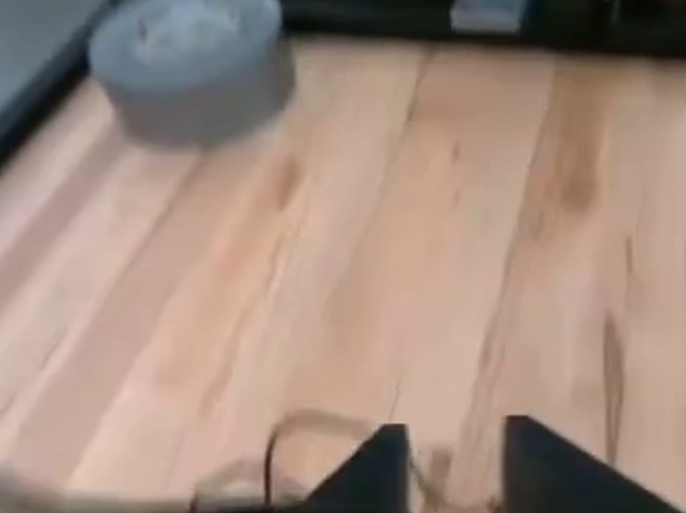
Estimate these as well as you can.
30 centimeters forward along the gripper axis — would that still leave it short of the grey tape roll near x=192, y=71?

Yes.

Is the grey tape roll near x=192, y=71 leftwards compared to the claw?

Yes.

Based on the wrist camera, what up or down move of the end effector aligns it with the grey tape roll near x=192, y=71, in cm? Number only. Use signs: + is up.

+7.0

